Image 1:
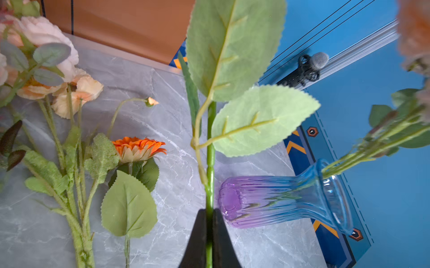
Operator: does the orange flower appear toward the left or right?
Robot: Left.
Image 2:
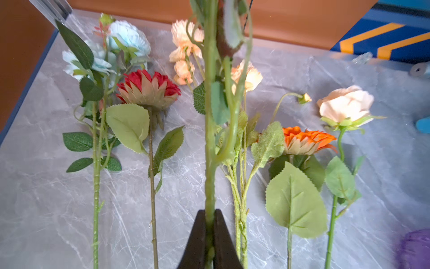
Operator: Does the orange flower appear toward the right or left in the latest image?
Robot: Right.
